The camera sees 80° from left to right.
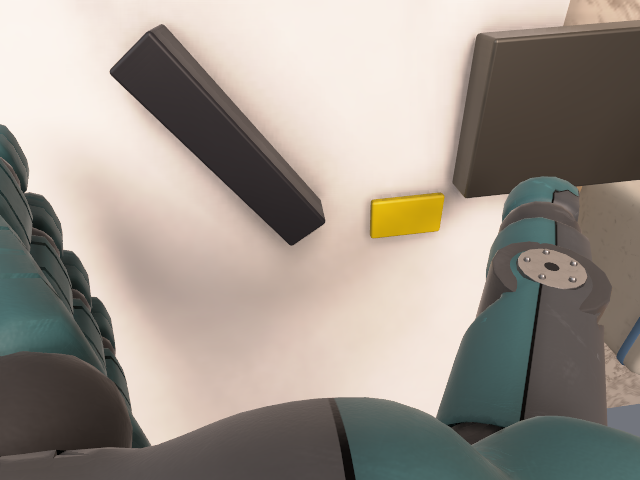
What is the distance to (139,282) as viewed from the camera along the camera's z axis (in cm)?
27.6

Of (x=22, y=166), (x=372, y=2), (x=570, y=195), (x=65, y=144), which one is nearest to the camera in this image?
(x=22, y=166)

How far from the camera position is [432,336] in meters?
0.349

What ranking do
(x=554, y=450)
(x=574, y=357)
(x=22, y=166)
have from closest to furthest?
1. (x=554, y=450)
2. (x=574, y=357)
3. (x=22, y=166)

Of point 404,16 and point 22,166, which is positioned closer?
point 22,166

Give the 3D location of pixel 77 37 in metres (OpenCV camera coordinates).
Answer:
(-0.117, -0.098, 0.185)

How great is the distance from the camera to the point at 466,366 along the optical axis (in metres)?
0.095

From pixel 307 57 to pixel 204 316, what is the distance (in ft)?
0.671

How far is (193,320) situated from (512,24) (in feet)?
0.945

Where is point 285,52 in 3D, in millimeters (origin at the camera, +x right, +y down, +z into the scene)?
(-18, -98, 199)

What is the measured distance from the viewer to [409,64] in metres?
0.210

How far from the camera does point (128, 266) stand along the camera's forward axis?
26.6 centimetres

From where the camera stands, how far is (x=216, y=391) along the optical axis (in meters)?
0.361

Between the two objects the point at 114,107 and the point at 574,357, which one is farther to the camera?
the point at 114,107

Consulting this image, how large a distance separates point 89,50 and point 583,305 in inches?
9.12

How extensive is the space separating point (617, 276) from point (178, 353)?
0.628 metres

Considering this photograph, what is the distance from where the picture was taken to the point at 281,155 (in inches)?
9.12

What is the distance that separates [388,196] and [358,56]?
3.56 inches

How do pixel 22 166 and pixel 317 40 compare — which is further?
pixel 317 40

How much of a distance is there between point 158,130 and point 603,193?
0.649 m

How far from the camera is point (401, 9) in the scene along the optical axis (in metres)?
0.194

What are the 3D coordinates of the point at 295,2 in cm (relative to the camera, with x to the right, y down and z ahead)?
(-1.2, -11.6, 18.7)

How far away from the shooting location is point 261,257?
10.82 inches
